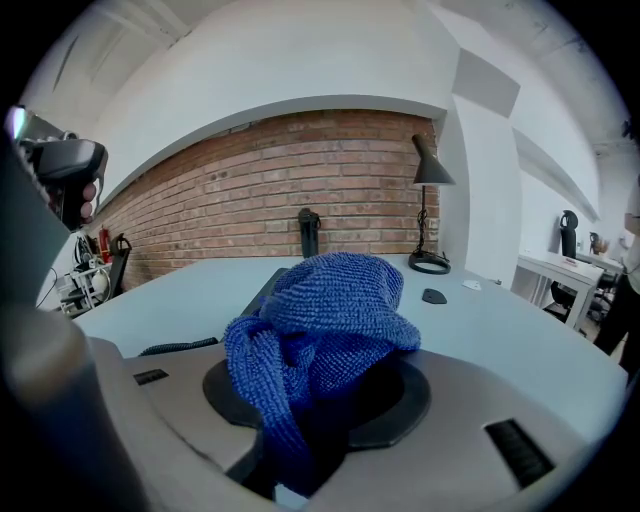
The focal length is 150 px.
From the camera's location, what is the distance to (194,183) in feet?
2.208

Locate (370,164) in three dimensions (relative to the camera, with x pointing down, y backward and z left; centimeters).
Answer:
(-40.1, -59.2, -22.1)

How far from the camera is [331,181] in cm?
62.5

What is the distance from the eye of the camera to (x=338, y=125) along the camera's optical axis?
1.829ft

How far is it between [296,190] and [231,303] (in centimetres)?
53.4

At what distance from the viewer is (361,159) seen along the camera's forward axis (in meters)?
0.590

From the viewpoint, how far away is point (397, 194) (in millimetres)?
613

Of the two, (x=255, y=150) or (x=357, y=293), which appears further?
(x=255, y=150)

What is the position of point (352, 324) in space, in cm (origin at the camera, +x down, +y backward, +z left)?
(3.0, -6.1, -1.4)

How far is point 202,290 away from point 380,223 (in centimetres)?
72.4

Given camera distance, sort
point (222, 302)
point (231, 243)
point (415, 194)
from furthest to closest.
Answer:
point (231, 243)
point (415, 194)
point (222, 302)

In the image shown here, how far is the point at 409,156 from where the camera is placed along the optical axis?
565 mm

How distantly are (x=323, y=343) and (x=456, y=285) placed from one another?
44.2 cm

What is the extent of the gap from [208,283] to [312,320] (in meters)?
0.519

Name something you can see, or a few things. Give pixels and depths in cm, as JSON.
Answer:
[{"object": "cloth", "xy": [325, 321], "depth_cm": 6.1}]

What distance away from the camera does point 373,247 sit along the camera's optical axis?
678 mm

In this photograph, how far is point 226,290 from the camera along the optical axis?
0.380 metres

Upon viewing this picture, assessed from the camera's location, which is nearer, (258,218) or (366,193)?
(366,193)
